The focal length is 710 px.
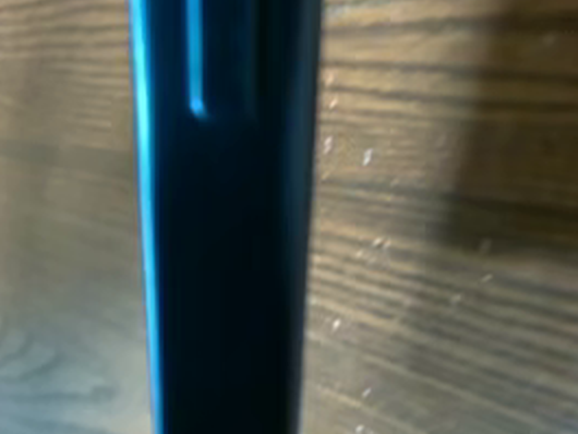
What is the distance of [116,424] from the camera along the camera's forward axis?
270mm

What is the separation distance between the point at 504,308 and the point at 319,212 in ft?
0.18

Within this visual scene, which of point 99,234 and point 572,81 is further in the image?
point 99,234

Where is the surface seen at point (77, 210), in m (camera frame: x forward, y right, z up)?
(0.277, -0.085, 0.003)

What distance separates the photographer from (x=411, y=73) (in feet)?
0.51

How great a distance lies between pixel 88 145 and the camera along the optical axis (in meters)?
0.27

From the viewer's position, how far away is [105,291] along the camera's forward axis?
266mm

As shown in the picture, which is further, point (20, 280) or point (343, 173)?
point (20, 280)

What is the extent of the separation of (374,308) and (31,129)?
199mm

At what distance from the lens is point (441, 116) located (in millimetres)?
151

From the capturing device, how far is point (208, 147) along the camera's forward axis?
4.9 centimetres

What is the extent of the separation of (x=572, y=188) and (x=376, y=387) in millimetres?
67

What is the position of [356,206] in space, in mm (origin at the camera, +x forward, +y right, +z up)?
(170, 16, 2)

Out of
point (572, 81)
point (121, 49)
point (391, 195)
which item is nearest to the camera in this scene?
point (572, 81)

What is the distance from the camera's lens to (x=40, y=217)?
305 millimetres

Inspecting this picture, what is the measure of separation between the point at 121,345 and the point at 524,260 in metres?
0.17

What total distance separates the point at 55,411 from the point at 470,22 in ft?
0.83

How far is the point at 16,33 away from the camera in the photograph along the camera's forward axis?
30.6 centimetres

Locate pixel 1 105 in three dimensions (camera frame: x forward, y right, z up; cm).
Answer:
(32.7, -13.6, 5.2)

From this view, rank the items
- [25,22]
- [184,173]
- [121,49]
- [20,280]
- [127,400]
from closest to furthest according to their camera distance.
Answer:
1. [184,173]
2. [121,49]
3. [127,400]
4. [25,22]
5. [20,280]

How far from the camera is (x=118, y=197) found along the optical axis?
25.2 centimetres

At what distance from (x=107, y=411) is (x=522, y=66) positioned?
8.20 inches

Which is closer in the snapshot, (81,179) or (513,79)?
(513,79)
